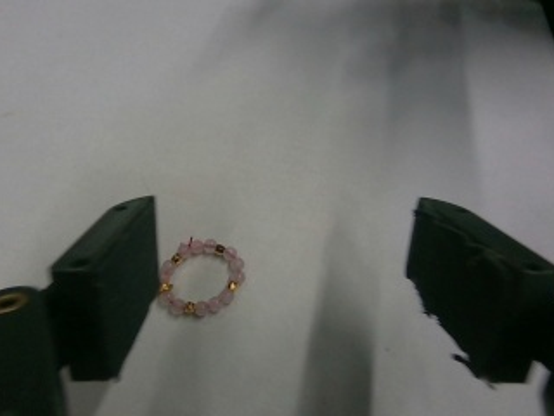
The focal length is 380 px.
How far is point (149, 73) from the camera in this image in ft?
0.575

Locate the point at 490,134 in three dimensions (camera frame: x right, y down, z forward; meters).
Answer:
(0.098, -0.034, 0.180)

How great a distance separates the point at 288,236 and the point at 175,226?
0.040 m

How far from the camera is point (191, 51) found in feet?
0.617

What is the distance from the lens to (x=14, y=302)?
6.1cm

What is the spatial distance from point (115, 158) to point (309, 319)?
0.096 m

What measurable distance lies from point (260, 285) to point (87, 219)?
0.066 meters

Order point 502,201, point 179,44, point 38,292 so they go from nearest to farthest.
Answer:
point 38,292 < point 502,201 < point 179,44

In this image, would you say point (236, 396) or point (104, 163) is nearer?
point (236, 396)

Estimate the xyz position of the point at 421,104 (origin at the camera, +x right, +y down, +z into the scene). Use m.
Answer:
(0.069, -0.049, 0.185)

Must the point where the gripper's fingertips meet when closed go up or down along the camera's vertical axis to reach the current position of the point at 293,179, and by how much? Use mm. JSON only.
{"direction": "up", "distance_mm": 19}

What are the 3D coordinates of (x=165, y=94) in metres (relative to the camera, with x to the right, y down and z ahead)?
(-0.051, -0.052, 0.169)

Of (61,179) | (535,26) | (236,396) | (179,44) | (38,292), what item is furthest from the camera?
(535,26)

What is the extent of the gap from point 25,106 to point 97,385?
0.123m

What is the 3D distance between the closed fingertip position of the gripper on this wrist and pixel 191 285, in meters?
0.035

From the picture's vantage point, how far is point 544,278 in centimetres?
6.6

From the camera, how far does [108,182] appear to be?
0.139 metres

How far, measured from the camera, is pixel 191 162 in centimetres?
14.9

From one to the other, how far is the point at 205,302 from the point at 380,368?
0.186 feet

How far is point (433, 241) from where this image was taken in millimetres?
89

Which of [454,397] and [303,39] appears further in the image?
[303,39]

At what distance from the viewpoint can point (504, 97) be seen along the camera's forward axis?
0.644ft

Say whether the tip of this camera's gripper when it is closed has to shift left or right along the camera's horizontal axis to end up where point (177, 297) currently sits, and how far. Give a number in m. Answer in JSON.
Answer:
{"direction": "left", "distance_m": 0.033}

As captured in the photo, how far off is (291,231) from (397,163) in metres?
0.058

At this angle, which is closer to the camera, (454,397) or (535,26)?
(454,397)

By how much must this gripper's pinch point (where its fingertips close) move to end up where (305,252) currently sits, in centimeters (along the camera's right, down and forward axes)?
(0.9, 0.8, 1.9)

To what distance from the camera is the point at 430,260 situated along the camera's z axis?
0.091 metres
